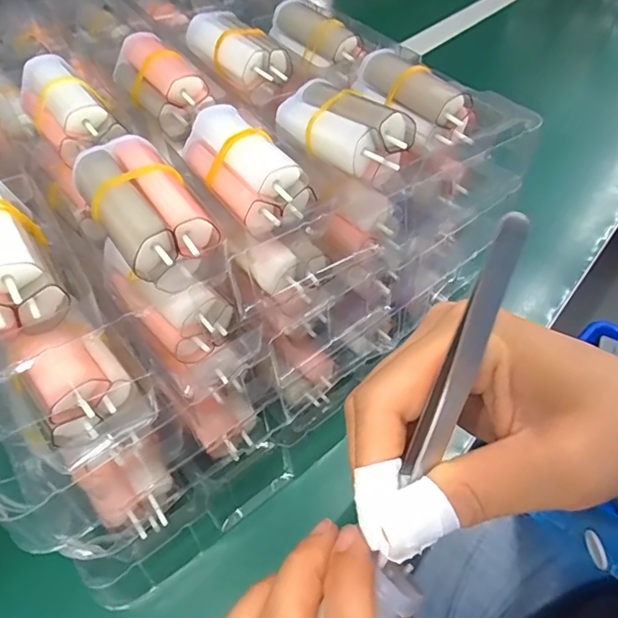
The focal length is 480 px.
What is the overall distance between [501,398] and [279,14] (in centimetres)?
27.6

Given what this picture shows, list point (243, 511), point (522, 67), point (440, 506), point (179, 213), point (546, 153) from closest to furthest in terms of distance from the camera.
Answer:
point (440, 506) → point (179, 213) → point (243, 511) → point (522, 67) → point (546, 153)

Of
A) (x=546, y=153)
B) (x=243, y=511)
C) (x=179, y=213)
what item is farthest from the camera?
(x=546, y=153)

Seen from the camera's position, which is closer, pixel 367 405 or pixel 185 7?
pixel 367 405

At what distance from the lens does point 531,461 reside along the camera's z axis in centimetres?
14.0

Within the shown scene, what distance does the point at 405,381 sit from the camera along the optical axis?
0.149 m

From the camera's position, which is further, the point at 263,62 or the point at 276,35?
the point at 276,35

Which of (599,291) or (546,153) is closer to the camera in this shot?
(546,153)

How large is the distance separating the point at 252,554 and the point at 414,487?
0.134 meters

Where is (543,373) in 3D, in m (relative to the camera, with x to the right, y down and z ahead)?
(0.071, 0.020, 0.147)

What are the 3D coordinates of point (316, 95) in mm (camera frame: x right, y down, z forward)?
(4, -102, 231)

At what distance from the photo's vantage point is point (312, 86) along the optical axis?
0.775 ft

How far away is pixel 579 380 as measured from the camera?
147 mm

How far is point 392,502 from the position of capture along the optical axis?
0.494ft

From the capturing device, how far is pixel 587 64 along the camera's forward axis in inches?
32.53

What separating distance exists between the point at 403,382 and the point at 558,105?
963 mm

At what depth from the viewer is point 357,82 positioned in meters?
0.265

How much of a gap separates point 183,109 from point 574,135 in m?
0.939

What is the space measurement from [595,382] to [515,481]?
4.1 centimetres

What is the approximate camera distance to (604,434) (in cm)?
14.2

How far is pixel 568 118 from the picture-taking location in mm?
916

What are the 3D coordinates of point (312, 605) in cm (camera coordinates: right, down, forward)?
(0.1, 9.7, 15.7)

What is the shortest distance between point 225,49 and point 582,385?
25.0cm
